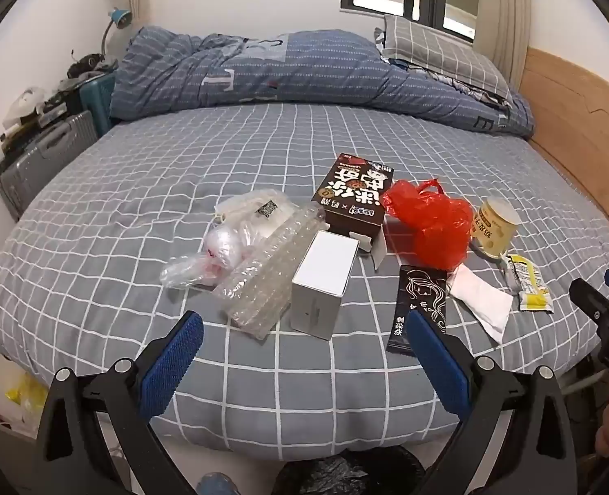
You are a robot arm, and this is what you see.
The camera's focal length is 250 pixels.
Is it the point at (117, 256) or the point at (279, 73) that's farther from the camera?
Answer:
point at (279, 73)
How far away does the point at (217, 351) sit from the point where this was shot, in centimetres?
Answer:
20.7
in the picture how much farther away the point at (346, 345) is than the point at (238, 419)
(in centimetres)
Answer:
4.1
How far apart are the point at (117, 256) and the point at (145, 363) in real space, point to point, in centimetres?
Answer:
29.1
